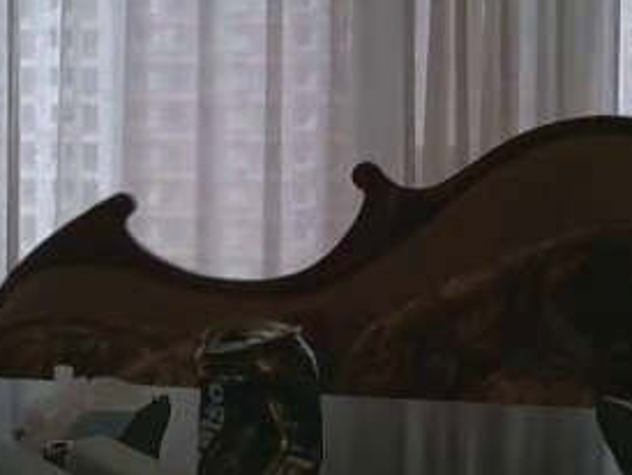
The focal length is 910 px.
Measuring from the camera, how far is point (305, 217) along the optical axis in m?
2.530

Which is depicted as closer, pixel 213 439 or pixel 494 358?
pixel 213 439

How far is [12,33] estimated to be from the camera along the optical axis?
8.497 feet

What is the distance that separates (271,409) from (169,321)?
56.62 inches

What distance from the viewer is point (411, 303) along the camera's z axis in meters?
1.711

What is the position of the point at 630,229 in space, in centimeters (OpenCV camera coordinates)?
(56.8, -1.5, 161.1)

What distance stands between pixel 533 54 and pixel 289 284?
1.017 meters

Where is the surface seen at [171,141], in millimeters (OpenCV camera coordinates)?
(-406, -273, 2557)

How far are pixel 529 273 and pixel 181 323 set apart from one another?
0.709 m

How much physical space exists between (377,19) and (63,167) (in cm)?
98.5

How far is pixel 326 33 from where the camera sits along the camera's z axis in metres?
2.482

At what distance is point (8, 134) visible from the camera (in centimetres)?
261.5

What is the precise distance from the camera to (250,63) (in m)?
2.513

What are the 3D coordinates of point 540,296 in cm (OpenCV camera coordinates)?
(40.5, 10.5, 161.9)

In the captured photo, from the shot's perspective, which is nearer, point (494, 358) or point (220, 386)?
point (220, 386)

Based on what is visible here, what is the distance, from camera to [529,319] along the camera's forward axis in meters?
1.616

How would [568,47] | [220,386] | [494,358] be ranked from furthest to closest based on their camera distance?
[568,47] > [494,358] > [220,386]

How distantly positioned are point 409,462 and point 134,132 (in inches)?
84.70

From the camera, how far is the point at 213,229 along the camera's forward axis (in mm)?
2564

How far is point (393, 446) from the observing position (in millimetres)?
572

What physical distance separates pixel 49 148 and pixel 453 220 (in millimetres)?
1295

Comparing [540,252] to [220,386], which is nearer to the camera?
[220,386]

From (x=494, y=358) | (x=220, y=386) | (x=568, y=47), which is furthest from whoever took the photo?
(x=568, y=47)
